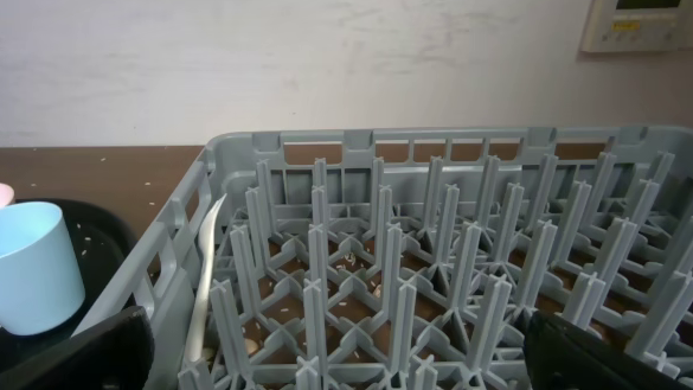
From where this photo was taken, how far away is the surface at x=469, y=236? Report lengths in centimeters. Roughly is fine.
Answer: ~27 centimeters.
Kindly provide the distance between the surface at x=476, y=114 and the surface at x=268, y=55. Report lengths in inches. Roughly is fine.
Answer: ~13 inches.
